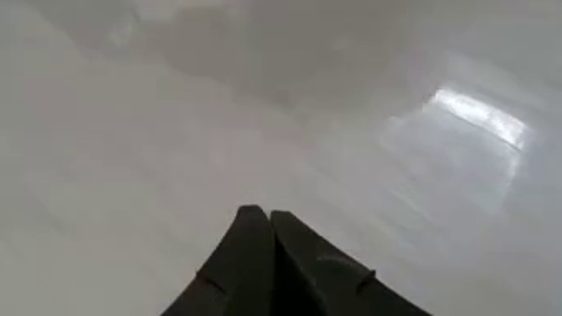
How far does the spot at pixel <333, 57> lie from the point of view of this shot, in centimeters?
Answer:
Roughly 24.0 cm.
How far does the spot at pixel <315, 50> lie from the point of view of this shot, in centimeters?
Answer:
Roughly 24.3 cm.
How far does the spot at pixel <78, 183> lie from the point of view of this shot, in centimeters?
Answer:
Roughly 27.5 cm.
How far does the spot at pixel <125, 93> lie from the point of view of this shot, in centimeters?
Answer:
Roughly 27.6 cm.
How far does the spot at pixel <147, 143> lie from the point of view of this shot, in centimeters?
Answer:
Roughly 26.5 cm.
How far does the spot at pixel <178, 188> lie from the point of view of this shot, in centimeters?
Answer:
Roughly 25.3 cm.
